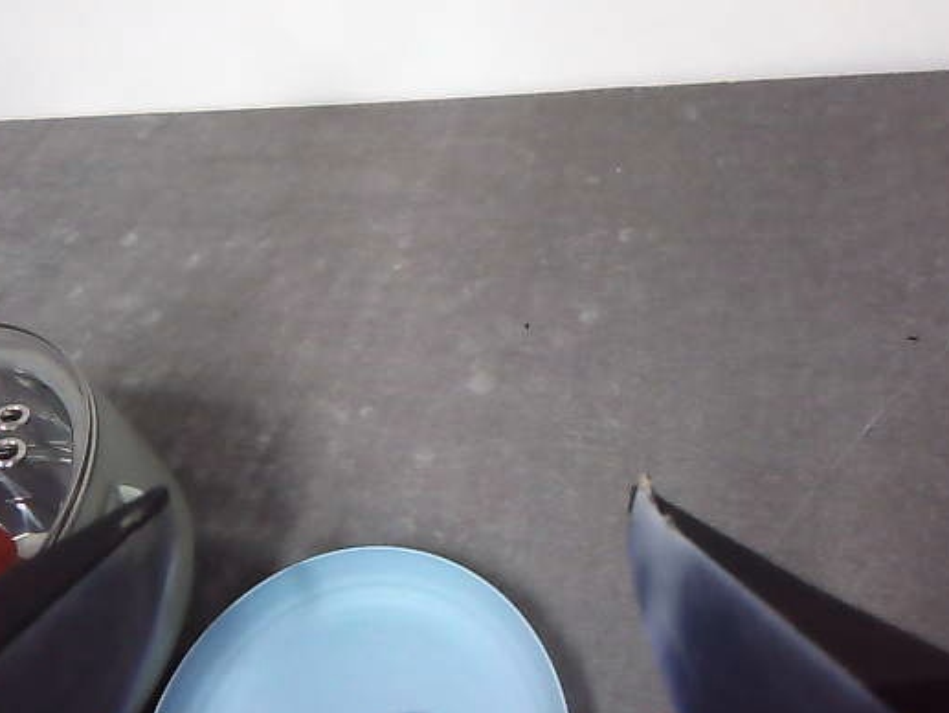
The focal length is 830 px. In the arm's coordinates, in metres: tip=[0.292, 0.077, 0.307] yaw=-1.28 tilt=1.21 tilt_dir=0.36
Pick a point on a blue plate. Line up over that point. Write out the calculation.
Blue plate: pixel (353, 664)
Spot straight below the gripper: below the picture
Gap right in the picture ~ -0.073 m
Gap up in the picture ~ 0.120 m
Picture right, in the arm's axes = (cos(yaw), sin(yaw)) = (cos(-1.28), sin(-1.28)) = (0.287, -0.958)
Picture up, in the arm's axes = (-sin(yaw), cos(yaw)) = (0.958, 0.287)
Move = gap right * picture right + gap up * picture up = -0.073 * (0.287, -0.958) + 0.120 * (0.958, 0.287) = (0.094, 0.104) m
Goal = tip + move = (0.292, 0.077) + (0.094, 0.104) = (0.386, 0.181) m
Length of the move = sqrt(0.094**2 + 0.104**2) = 0.140 m
Already lined up (within 0.02 m)? 0.140 >= 0.02, so no
